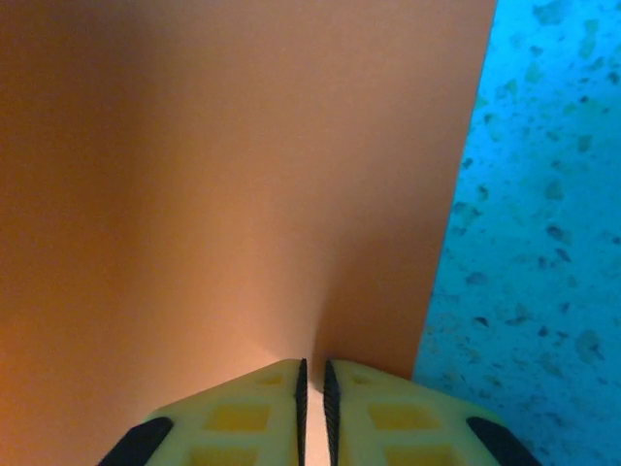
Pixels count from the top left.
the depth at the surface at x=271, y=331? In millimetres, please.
approx. 94 mm

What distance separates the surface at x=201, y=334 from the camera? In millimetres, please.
approx. 103 mm

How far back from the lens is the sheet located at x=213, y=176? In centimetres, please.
approx. 9.1 cm

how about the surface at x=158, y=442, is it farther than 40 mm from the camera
yes

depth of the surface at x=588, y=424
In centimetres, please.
approx. 6.4 cm

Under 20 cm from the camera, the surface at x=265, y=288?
yes

